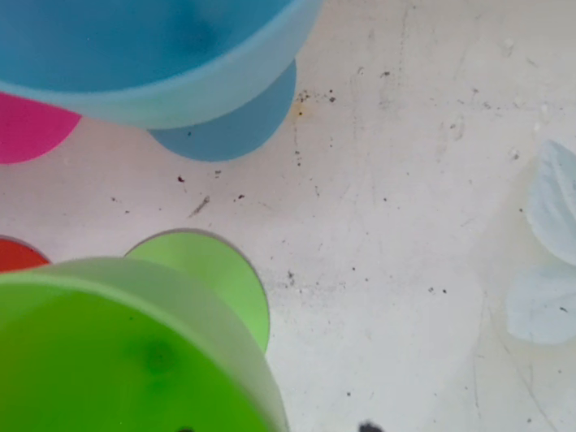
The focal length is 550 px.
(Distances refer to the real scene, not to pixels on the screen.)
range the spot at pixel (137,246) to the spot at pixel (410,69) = 0.14 meters.
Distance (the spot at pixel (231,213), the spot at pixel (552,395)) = 0.16 meters.
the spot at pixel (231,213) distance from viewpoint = 0.24 meters.
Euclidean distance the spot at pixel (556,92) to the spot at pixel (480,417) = 0.14 meters.
